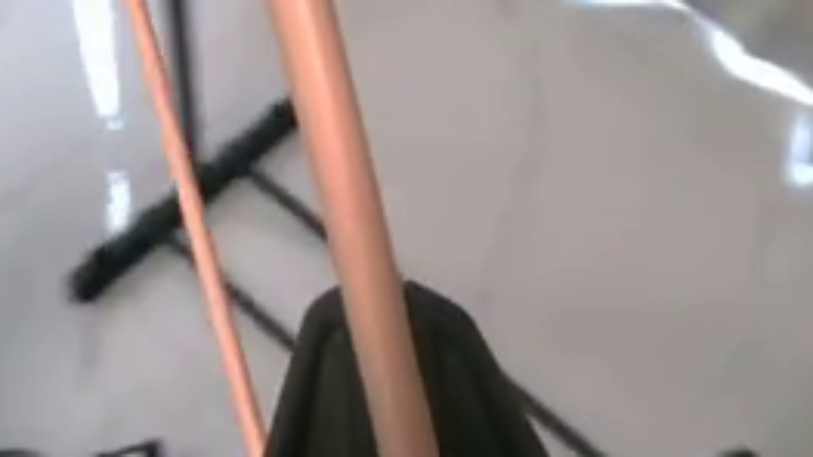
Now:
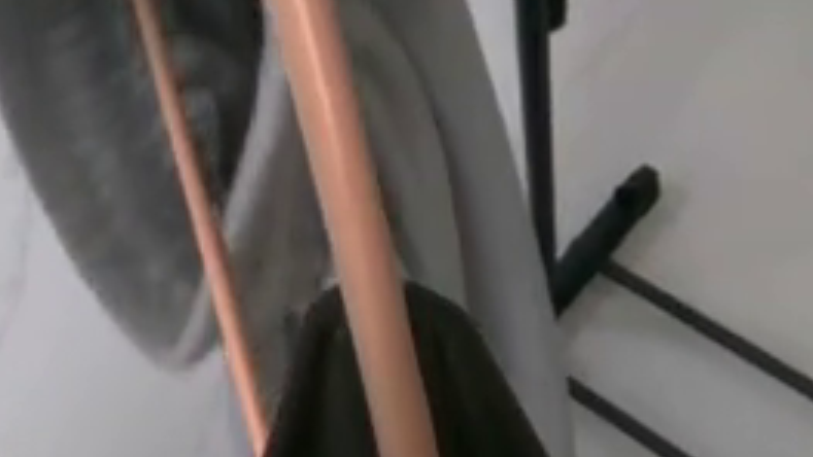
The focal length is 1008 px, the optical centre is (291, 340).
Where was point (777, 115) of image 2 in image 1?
[417, 74]
